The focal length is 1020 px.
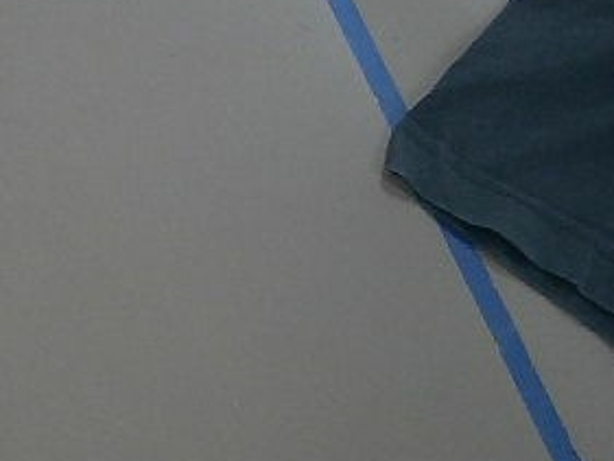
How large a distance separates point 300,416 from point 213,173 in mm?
99

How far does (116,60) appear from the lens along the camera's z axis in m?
0.40

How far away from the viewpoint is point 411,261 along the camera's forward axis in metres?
0.40

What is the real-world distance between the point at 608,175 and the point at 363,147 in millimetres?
100

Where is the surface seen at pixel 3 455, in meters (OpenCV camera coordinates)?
(-0.107, 0.080, 0.354)

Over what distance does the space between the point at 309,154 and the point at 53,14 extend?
117 millimetres

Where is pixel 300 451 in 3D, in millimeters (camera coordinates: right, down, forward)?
(-2, 80, 368)

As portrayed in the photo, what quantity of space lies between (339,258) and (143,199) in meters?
0.08

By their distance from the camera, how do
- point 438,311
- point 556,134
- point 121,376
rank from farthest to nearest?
1. point 556,134
2. point 438,311
3. point 121,376

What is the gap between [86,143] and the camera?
39.2 centimetres

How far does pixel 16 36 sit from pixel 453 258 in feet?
0.64

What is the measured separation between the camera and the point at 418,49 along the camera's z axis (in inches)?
16.75

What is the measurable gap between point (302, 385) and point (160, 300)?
62 millimetres

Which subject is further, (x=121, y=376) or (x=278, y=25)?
(x=278, y=25)

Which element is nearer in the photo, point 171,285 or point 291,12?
point 171,285

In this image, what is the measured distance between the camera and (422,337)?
388mm

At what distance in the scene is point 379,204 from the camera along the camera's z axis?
402 millimetres

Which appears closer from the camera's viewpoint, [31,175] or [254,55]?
[31,175]

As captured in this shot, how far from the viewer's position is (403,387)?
0.38 m

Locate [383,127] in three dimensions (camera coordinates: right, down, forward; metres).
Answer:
(0.031, -0.041, 0.412)

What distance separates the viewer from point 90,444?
1.178ft

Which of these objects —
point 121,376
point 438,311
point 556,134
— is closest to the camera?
point 121,376

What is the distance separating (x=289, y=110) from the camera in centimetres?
40.8
